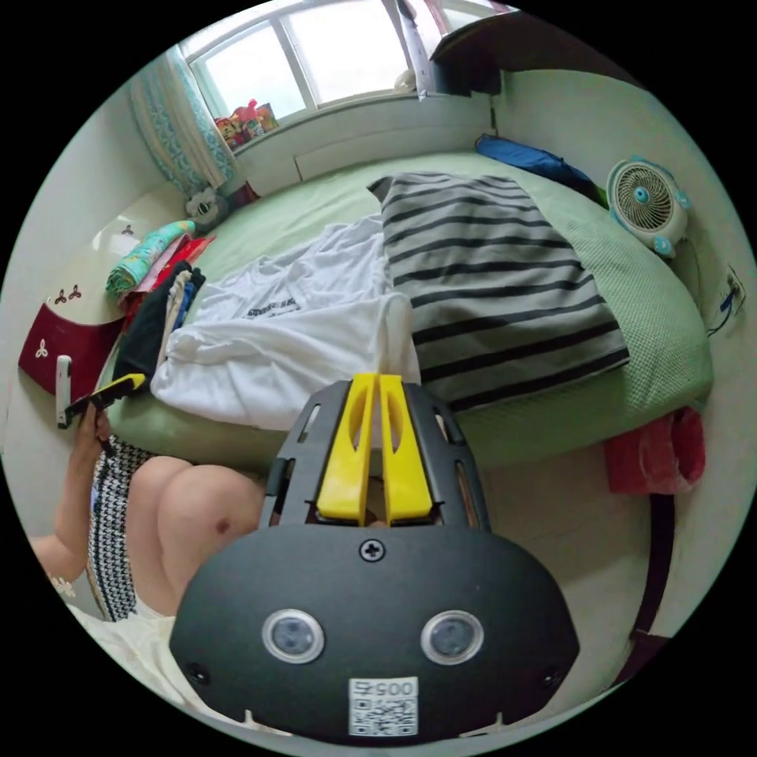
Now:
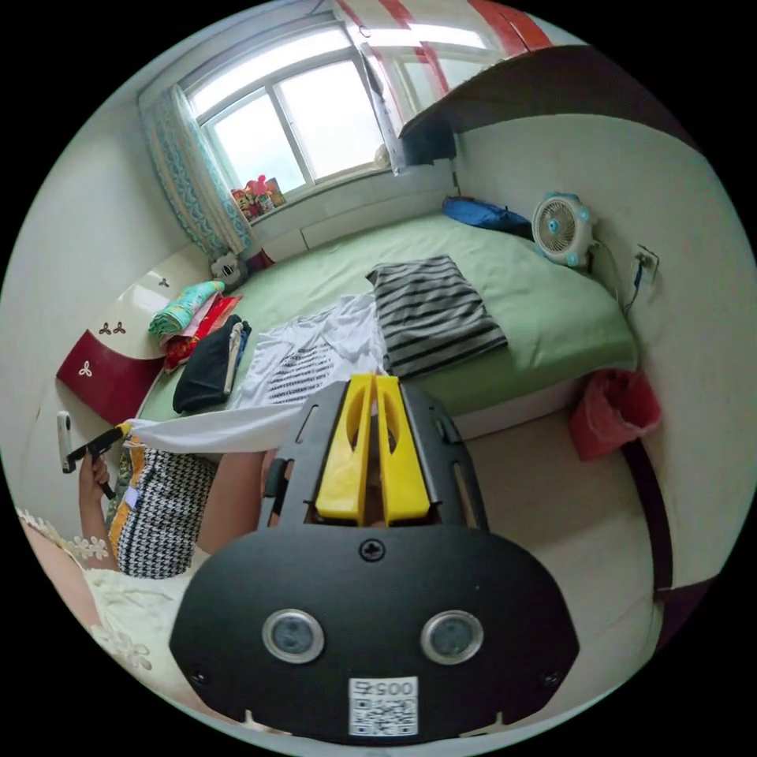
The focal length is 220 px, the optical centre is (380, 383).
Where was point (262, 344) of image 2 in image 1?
[208, 300]
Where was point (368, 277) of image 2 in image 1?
[373, 188]
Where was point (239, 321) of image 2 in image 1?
[186, 269]
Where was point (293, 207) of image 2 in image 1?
[287, 132]
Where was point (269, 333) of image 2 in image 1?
[219, 284]
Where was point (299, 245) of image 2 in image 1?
[291, 176]
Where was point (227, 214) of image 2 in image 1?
[207, 145]
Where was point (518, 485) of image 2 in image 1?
[539, 516]
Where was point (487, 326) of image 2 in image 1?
[607, 322]
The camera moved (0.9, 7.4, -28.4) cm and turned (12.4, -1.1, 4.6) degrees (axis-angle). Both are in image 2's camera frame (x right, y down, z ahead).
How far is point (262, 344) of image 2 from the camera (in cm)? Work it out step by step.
In image 1: (208, 300)
Lens distortion: too large to triangulate
Estimated depth ≈ 75.1 cm
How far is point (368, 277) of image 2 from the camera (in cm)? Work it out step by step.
In image 1: (373, 188)
Lens distortion: too large to triangulate
Estimated depth ≈ 61.1 cm
